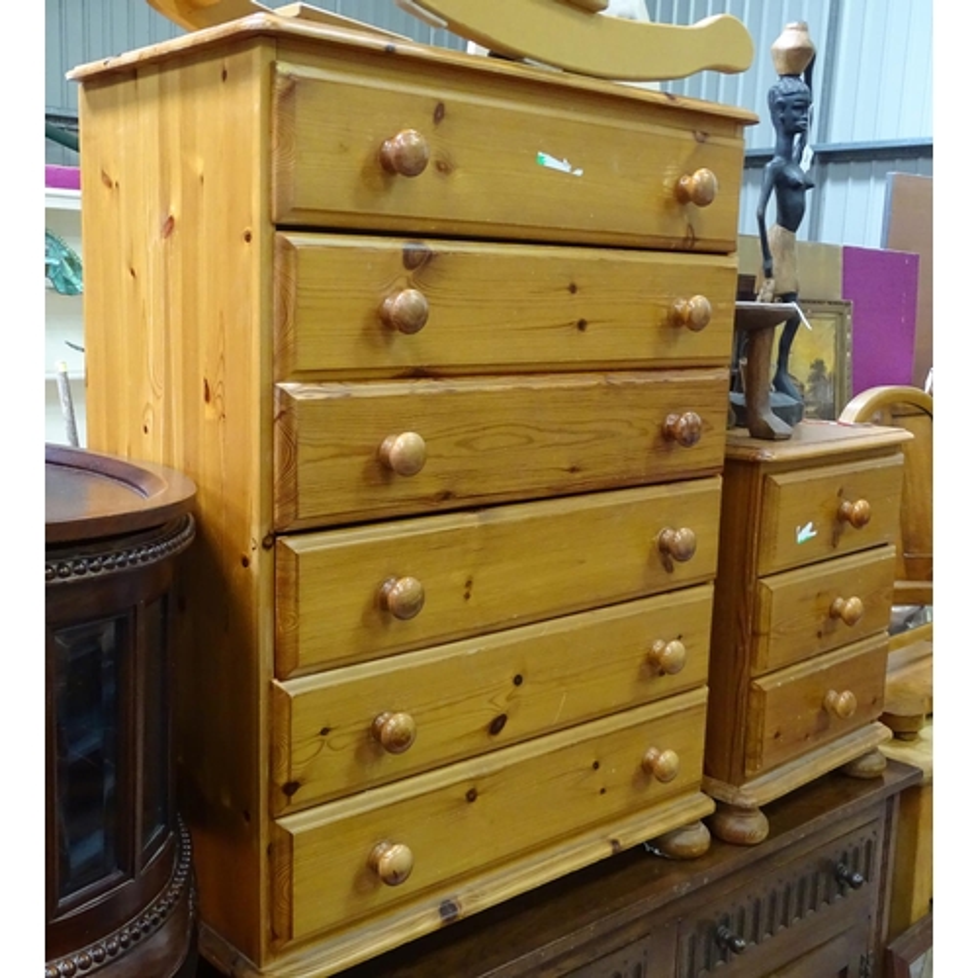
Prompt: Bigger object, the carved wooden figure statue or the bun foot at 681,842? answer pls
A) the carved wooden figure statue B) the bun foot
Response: A

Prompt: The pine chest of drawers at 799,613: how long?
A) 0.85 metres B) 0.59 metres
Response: B

